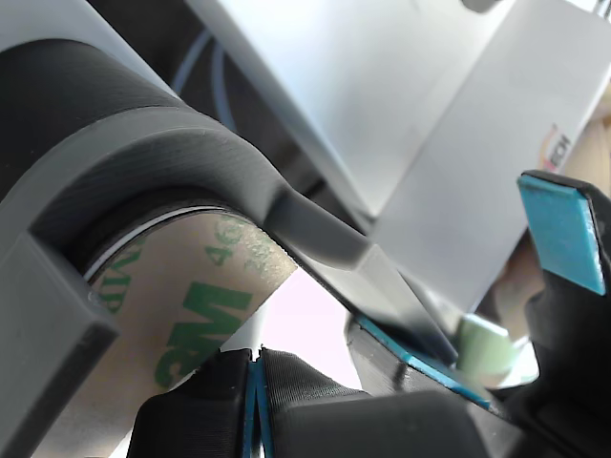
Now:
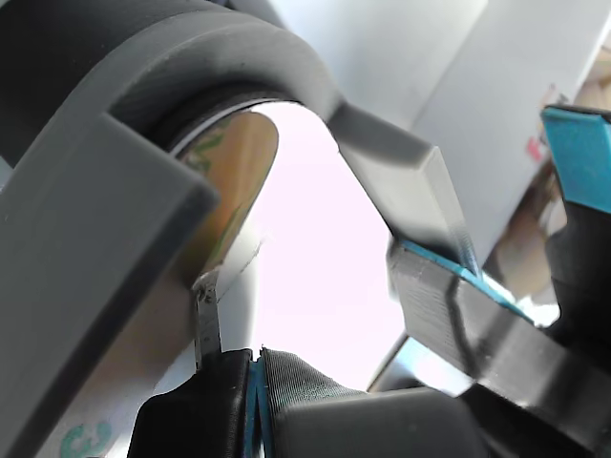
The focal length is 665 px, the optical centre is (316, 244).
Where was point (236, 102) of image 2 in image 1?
[155, 215]
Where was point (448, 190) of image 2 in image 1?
[394, 281]
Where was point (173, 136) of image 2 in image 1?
[92, 254]
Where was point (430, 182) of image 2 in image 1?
[370, 279]
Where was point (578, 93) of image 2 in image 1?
[581, 133]
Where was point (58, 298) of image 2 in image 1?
out of view
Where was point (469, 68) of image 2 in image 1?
[471, 105]
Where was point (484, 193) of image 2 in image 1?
[480, 236]
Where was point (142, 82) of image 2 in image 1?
[61, 199]
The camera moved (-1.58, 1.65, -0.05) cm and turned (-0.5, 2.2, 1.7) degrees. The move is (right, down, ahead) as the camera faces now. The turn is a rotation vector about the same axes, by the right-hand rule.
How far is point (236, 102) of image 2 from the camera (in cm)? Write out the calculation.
In image 1: (155, 215)
Lens distortion: small
Corrected for the turn = (155, 215) rotated by (0.5, -2.2, -1.7) degrees = (127, 214)
Disparity in y = 214 − 102 = 112 px
Pixels from centre = 214 − 244 = -30 px
Depth = (focal length × move down − pixels from centre × move ahead) / disparity = (665 × 1.65 − (-30) × (-0.05)) / 112 = (1097.25 − 1.5) / 112 = 1095.75 / 112 = 9.8 cm
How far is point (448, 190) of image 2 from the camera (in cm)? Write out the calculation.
In image 1: (394, 281)
Lens distortion: small
Corrected for the turn = (394, 281) rotated by (0.5, -2.2, -1.7) degrees = (369, 273)
Disparity in y = 273 − 190 = 83 px
Pixels from centre = 273 − 244 = 29 px
Depth = (focal length × move down − pixels from centre × move ahead) / disparity = (665 × 1.65 − 29 × (-0.05)) / 83 = (1097.25 − (-1.45)) / 83 = 1098.7 / 83 = 13.2 cm
